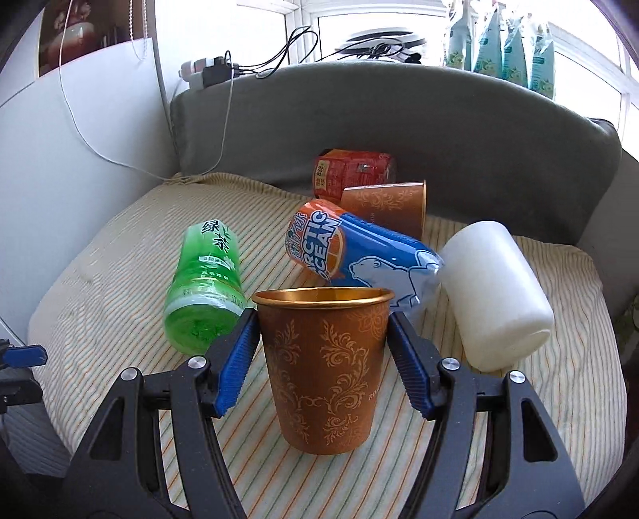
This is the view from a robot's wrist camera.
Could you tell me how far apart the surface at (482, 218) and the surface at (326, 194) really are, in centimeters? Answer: approximately 22.9 centimeters
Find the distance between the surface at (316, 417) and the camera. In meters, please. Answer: approximately 0.091 meters
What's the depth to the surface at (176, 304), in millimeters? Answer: approximately 136 millimeters
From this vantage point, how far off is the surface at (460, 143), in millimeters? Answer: approximately 256 millimeters
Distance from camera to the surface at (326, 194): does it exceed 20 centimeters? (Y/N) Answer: Y
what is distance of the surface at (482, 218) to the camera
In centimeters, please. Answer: approximately 30.0 centimeters
